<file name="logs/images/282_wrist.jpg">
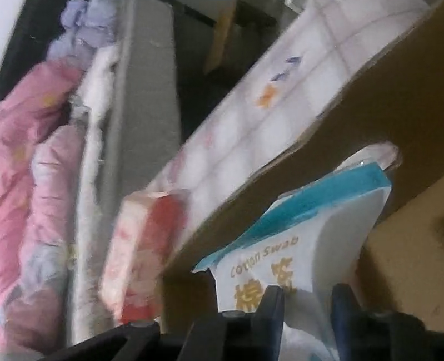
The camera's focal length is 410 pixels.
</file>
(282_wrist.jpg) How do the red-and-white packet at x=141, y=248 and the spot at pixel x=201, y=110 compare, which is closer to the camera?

The red-and-white packet at x=141, y=248.

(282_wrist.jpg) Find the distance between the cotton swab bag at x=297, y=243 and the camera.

About 13.0 cm.

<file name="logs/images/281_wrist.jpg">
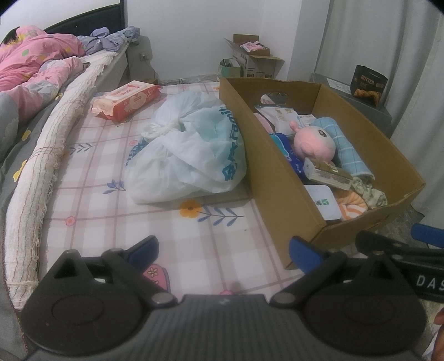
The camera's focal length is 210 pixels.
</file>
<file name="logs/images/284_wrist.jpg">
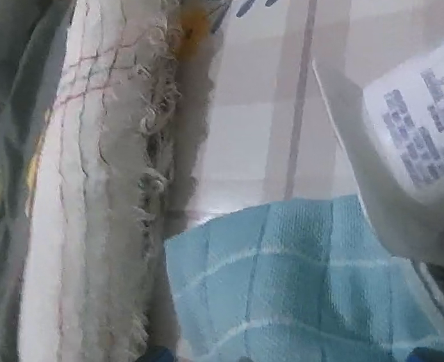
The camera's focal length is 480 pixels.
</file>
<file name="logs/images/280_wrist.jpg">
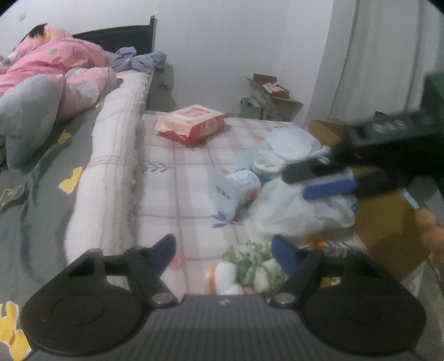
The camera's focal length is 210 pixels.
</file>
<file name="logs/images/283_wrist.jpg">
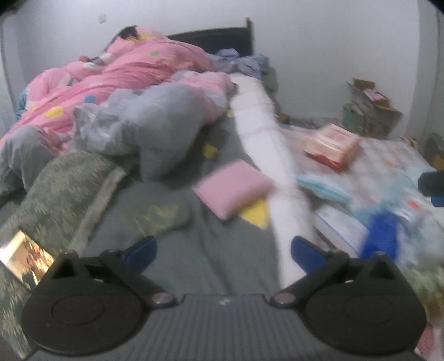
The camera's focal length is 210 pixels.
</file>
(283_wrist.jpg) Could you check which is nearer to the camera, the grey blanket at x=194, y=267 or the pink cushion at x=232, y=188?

The grey blanket.

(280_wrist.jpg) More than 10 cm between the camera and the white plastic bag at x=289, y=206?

Yes.

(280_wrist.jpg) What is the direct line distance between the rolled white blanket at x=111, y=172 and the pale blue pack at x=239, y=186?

About 18.6 cm.

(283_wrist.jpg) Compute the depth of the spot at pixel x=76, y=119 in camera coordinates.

About 42.1 cm.

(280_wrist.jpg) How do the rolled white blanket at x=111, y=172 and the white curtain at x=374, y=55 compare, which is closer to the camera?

The rolled white blanket.

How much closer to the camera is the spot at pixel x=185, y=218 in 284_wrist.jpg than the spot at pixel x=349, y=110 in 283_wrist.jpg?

126.9 cm.

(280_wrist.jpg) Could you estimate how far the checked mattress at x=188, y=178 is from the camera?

About 38.0 cm.

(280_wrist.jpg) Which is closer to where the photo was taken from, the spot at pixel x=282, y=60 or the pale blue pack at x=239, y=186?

The pale blue pack at x=239, y=186.

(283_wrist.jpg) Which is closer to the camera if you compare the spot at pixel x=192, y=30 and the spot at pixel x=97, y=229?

The spot at pixel x=97, y=229.

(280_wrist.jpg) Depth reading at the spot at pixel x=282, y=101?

About 166.0 cm.

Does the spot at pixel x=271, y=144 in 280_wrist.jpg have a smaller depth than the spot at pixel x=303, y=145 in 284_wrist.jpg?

No.

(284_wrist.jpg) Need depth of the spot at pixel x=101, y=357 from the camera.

About 21.9 cm.

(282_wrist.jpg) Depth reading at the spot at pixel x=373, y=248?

About 24.6 cm.

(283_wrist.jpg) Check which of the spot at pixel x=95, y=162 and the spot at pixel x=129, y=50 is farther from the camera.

The spot at pixel x=129, y=50.

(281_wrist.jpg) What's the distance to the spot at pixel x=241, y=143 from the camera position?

About 31.2 cm.

